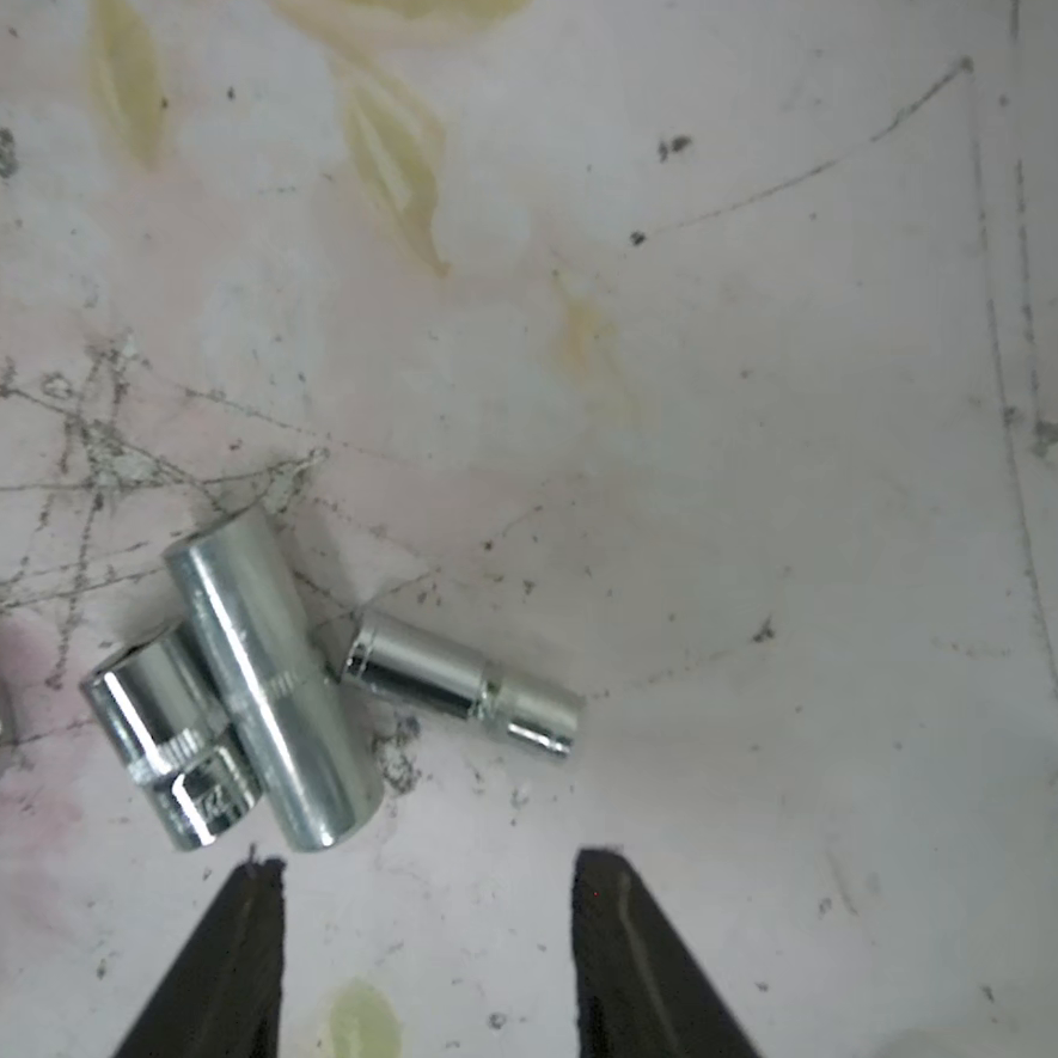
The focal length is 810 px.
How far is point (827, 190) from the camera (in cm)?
12.3
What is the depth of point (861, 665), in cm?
13.1
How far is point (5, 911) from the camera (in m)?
0.140
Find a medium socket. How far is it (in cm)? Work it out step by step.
Pixel: (276, 686)
Edge pixels: (207, 528), (345, 837)
Apparent size = √((345 − 207)² + (837 − 528)²) = 338 px
Physical size ≈ 4.7 cm
Depth = focal length × physical size / apparent size = 810 × 4.7 / 338 = 11.3 cm
